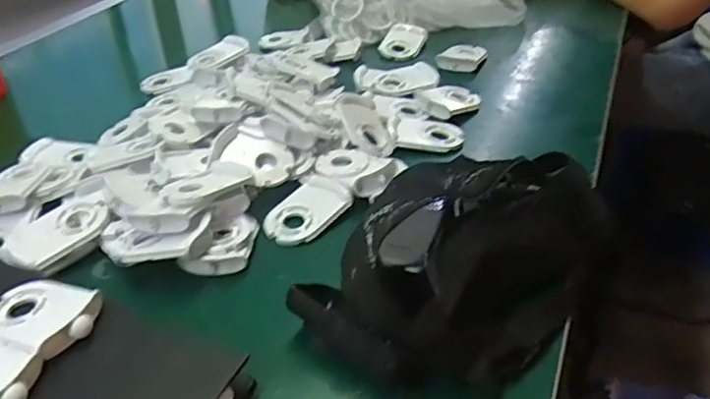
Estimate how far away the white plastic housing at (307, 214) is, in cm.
56.7
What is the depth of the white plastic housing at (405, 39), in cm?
91.3
